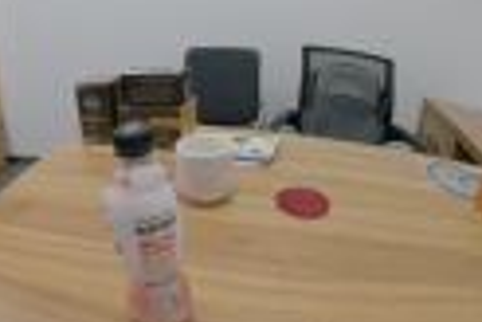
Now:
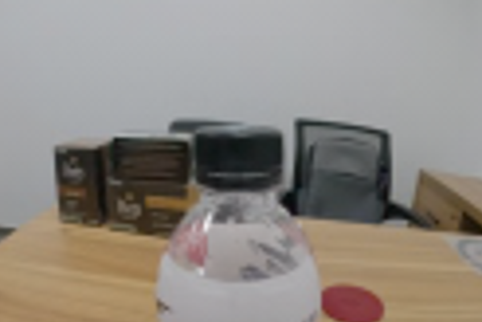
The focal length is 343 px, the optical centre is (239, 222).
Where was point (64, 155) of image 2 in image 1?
[83, 90]
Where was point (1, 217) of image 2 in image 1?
[30, 148]
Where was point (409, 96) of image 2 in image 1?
[419, 27]
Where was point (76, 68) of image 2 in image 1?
[95, 6]
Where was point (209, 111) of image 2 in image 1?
[224, 38]
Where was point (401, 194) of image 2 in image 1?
[405, 119]
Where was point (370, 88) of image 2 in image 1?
[379, 17]
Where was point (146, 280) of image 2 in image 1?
hidden
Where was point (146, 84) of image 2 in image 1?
[163, 15]
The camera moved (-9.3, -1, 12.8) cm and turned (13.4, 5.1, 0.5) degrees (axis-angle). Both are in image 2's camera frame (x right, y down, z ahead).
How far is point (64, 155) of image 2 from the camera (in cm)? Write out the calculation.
Match in image 1: (83, 90)
Lens distortion: too large to triangulate
Depth ~ 54.9 cm
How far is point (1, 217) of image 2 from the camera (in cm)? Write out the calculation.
Match in image 1: (30, 148)
Lens distortion: too large to triangulate
Depth ~ 201.4 cm
